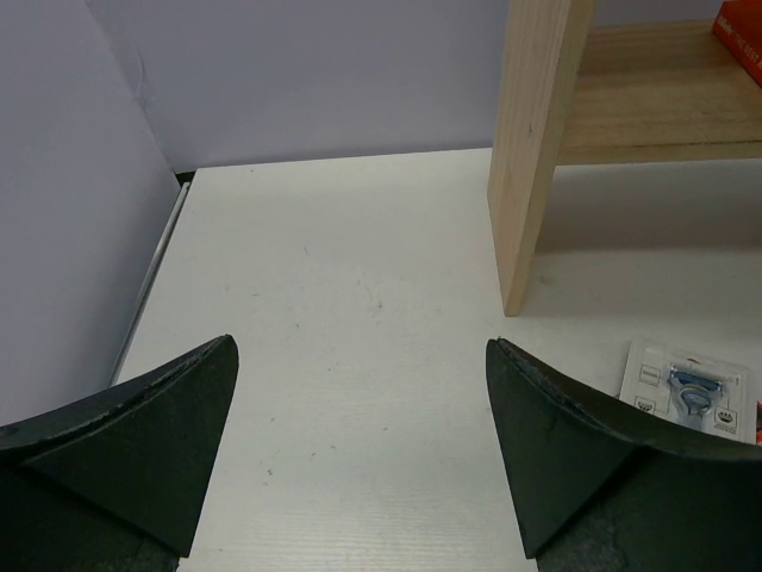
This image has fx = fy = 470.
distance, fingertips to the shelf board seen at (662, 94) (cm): 37
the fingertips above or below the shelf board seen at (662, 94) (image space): below
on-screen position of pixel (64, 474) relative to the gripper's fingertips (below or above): below
